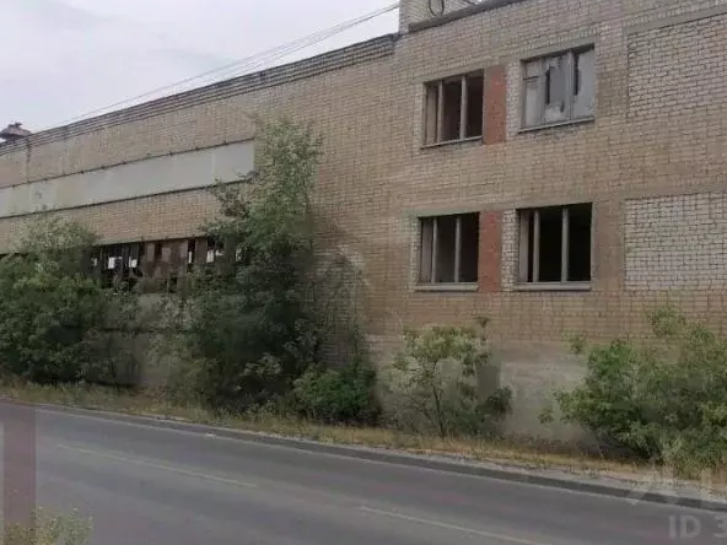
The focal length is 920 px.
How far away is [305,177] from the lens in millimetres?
20918

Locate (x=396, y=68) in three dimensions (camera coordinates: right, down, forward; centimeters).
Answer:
(72, -454, 2027)

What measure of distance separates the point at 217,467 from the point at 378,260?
7.83 m

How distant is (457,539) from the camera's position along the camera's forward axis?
852 centimetres

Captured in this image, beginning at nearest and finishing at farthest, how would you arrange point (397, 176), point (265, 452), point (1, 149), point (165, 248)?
point (265, 452) < point (397, 176) < point (165, 248) < point (1, 149)

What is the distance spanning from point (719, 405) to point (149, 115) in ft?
64.6

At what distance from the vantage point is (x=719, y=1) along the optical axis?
48.7 ft

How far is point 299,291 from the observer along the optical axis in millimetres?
21135

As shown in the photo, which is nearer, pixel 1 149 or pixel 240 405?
pixel 240 405

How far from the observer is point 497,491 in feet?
39.0

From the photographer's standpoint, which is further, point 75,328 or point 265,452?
point 75,328

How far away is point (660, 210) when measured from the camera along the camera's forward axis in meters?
15.3

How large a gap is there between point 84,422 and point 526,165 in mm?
10326

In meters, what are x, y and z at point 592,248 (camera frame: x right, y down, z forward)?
(4.05, -0.42, 16.11)

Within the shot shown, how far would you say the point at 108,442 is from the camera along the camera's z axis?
15474mm

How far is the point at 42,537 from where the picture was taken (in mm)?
5763

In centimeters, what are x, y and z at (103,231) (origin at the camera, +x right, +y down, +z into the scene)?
(-799, -127, 2855)

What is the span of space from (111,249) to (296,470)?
1698cm

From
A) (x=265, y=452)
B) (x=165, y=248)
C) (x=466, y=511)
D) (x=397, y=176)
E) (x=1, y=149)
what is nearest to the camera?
(x=466, y=511)

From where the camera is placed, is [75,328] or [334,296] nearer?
[334,296]

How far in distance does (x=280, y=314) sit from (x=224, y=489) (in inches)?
388

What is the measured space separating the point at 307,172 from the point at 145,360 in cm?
845

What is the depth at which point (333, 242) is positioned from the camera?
21.1 metres
